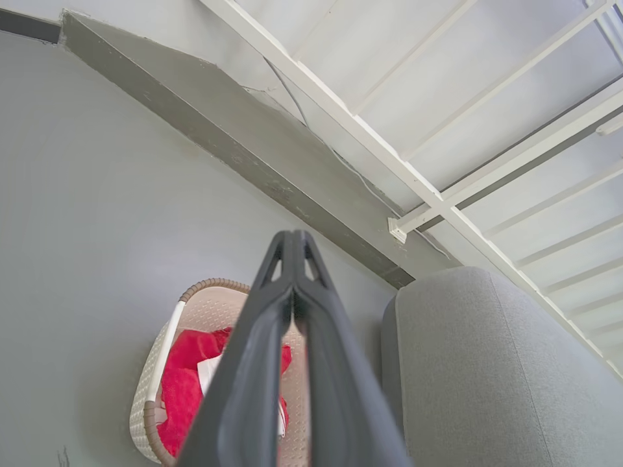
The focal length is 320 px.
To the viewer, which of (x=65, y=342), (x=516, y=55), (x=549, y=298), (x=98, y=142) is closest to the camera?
(x=65, y=342)

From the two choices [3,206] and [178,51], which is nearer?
[3,206]

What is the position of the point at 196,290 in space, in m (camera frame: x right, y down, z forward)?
(-0.142, 0.070, 0.383)

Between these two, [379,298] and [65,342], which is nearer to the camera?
[65,342]

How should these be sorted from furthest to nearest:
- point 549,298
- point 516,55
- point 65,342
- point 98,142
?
point 549,298, point 516,55, point 98,142, point 65,342

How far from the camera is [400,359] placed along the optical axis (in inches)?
25.41

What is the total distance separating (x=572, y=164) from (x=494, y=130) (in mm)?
224

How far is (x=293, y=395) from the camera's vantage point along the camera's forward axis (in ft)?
1.663

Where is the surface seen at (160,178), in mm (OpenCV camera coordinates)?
(-293, -107, 587)

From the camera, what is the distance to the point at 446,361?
1.875ft

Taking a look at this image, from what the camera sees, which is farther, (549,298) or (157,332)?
(549,298)

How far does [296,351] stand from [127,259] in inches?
12.22

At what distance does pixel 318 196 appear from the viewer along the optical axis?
2.674 ft

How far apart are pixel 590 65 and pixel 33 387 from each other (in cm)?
120.5

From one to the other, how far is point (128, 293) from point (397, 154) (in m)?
0.700

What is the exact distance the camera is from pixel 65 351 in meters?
0.362

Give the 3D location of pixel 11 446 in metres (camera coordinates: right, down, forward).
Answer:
(-0.310, 0.224, 0.289)

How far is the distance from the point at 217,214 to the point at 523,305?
24.21 inches

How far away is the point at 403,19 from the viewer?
0.780 metres

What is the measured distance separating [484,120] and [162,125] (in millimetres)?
837

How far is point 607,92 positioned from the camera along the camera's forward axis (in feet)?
2.309

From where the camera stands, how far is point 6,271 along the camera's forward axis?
0.353 metres

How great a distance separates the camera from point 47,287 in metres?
0.377
